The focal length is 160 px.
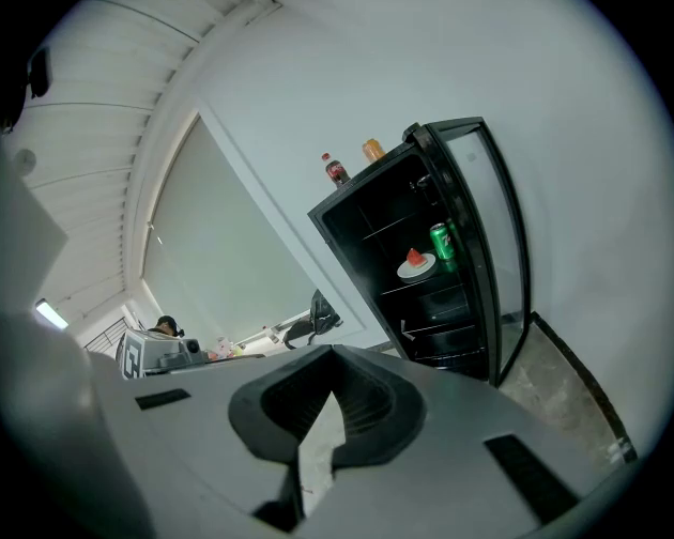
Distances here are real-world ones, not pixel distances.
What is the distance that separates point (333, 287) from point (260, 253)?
606 mm

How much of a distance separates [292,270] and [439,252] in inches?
35.64

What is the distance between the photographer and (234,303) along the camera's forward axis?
4.983 ft

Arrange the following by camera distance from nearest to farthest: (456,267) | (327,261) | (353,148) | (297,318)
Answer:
(456,267)
(353,148)
(327,261)
(297,318)

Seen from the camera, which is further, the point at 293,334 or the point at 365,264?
the point at 293,334

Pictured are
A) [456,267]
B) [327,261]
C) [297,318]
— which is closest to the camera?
[456,267]

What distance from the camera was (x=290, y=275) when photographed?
1.143m

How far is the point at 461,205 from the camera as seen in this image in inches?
11.27

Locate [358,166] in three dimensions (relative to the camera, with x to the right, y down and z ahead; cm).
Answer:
(10.4, -48.7, 68.1)

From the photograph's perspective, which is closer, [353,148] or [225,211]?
[353,148]

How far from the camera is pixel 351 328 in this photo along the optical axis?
44.38 inches

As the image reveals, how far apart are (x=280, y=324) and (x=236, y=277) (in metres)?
0.595

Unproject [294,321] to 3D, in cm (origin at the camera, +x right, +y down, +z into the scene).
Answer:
(-36.6, 45.2, 134.0)

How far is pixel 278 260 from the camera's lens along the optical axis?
1.115 metres

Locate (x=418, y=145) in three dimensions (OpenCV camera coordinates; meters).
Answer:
(0.188, -0.282, 0.292)

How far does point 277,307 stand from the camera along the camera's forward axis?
4.373ft

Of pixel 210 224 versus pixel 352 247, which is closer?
pixel 352 247

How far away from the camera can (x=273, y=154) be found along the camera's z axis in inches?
30.20

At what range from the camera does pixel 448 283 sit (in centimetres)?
71.6

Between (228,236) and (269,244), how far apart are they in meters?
0.427

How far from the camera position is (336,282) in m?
1.006

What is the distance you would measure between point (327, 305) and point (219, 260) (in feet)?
3.631

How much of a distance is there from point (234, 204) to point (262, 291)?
2.402 ft
